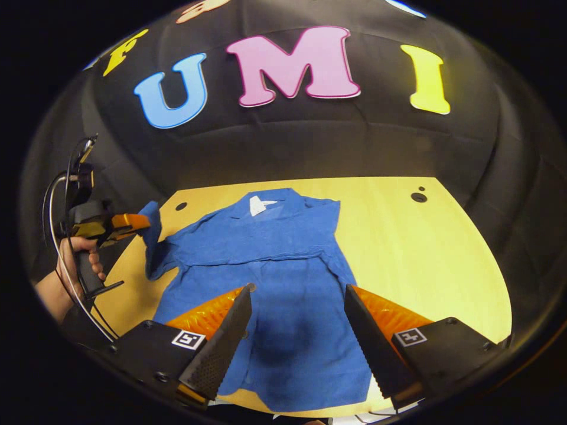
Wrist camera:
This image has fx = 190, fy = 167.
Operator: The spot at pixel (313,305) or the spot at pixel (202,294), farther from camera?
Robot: Probably the spot at pixel (202,294).
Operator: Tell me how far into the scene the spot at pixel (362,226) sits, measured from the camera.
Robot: It's about 0.432 m away.
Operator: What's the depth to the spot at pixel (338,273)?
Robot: Close to 0.321 m.
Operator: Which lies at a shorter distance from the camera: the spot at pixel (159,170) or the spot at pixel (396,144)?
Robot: Should be the spot at pixel (396,144).
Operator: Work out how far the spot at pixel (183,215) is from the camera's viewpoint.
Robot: The depth is 0.647 m.
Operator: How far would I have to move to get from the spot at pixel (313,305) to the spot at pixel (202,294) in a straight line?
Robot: ~0.232 m
